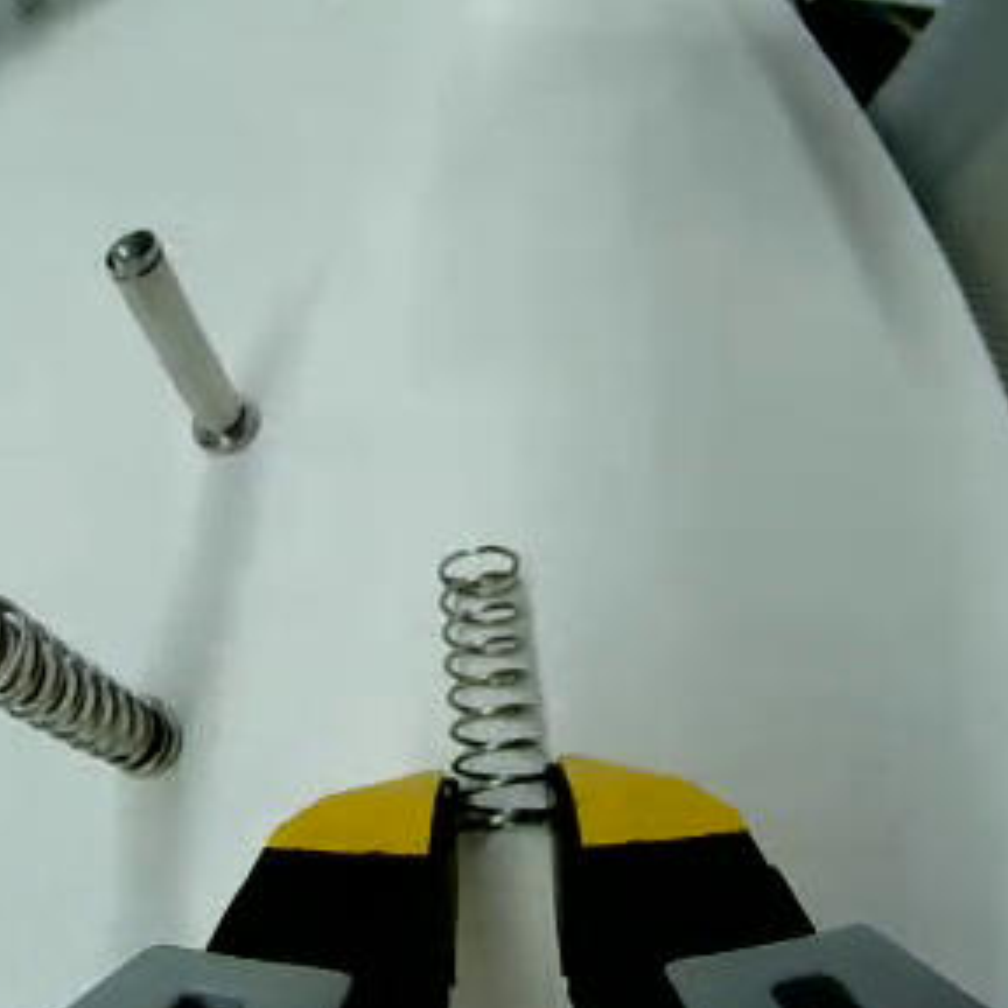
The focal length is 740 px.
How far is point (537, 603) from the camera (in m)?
0.144
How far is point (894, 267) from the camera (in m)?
0.192
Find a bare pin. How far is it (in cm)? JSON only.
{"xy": [176, 344], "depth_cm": 14.5}
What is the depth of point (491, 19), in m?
0.306
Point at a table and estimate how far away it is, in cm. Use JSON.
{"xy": [810, 379], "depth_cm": 17.1}
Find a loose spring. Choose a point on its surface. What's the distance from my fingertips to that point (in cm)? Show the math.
Where the fingertips would meet: at (509, 777), depth ≈ 11.6 cm
Loose spring: at (488, 684), depth ≈ 13.4 cm
Forward = object depth − fingertip depth = 13.4 − 11.6 = 1.8 cm
Right of the fingertips ≈ -0.4 cm
Down from the fingertips ≈ -1.1 cm
Straight-line distance = √(forward² + right² + down²) = √(1.8² + (-0.4)² + (-1.1)²) = 2.1 cm
